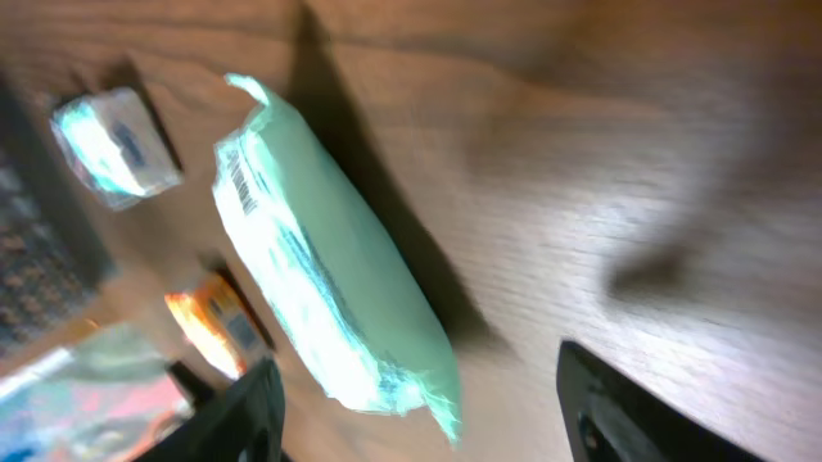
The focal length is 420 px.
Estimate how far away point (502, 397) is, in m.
0.147
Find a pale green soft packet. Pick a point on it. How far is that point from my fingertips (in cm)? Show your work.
Where the fingertips would meet: pixel (406, 382), depth ≈ 9.5 cm
Pale green soft packet: pixel (315, 248), depth ≈ 11.7 cm
Ahead = object depth - fingertip depth = 11.7 - 9.5 = 2.2 cm
Right of the fingertips ≈ -2.6 cm
Down from the fingertips ≈ -2.9 cm
Straight-line distance = √(ahead² + right² + down²) = √(2.2² + (-2.6)² + (-2.9)²) = 4.5 cm
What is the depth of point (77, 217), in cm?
51.0
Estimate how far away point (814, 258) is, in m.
0.071
